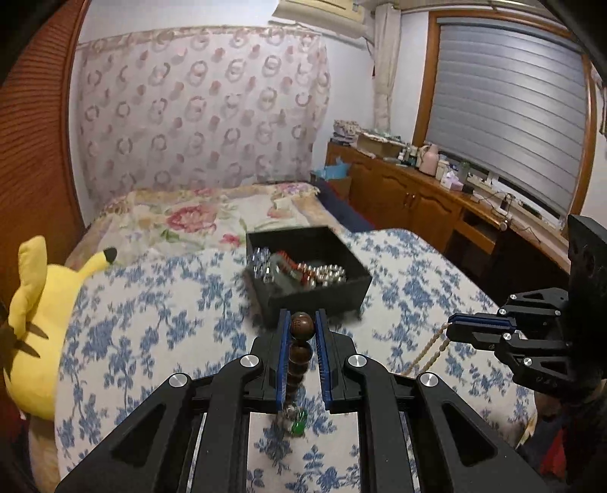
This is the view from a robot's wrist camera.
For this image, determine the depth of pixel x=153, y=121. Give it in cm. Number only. 135.9
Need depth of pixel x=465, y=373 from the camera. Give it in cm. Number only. 21.8
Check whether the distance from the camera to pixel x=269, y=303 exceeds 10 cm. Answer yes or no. yes
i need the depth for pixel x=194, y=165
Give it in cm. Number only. 174.8
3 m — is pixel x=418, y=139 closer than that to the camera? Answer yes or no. yes
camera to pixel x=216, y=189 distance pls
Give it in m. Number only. 1.294
